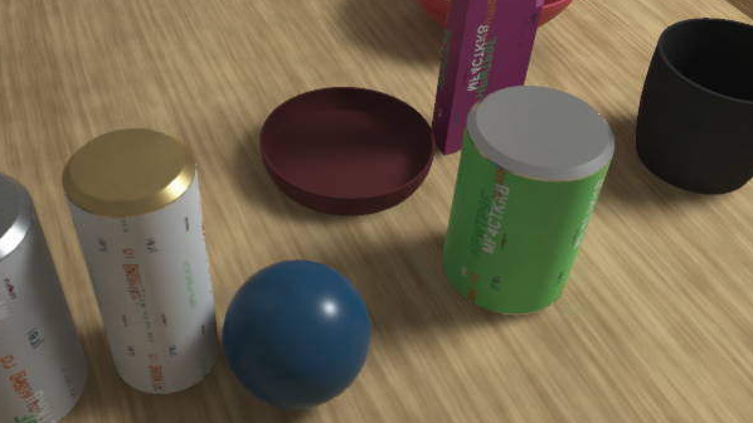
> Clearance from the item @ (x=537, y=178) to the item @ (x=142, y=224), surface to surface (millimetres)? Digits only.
134
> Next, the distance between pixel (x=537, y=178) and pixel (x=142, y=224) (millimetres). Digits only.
179
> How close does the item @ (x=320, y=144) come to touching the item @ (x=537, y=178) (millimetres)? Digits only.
38
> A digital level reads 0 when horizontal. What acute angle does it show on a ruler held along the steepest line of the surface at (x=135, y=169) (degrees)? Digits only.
0
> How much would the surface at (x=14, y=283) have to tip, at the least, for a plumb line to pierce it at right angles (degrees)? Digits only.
90
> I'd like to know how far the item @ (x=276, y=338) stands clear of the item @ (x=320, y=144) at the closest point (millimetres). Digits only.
80
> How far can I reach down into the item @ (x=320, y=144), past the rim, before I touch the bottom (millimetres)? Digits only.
17
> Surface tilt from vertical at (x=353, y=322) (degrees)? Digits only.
38
